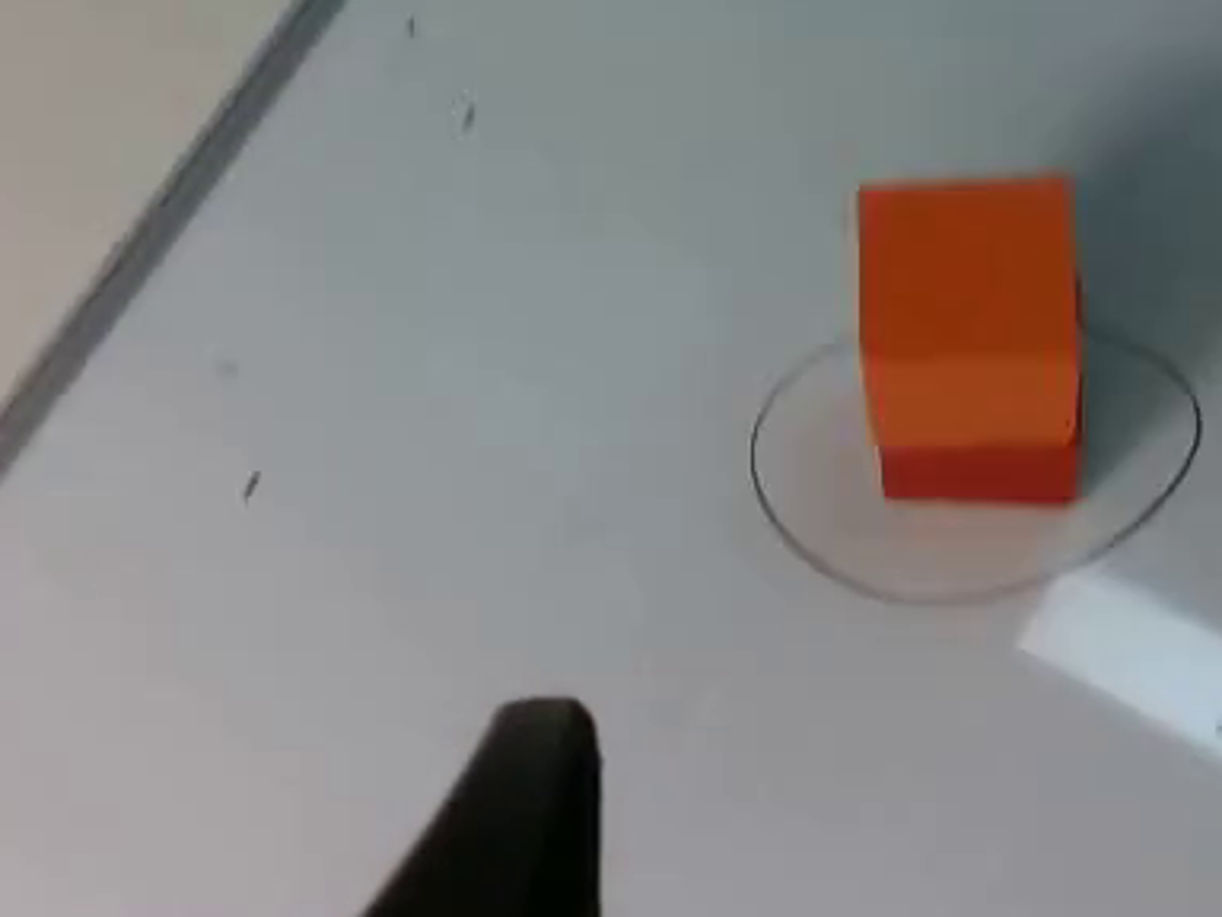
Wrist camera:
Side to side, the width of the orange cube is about 1.9 in.
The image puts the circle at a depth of 20.3 in.
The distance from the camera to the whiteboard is 22.0 in.
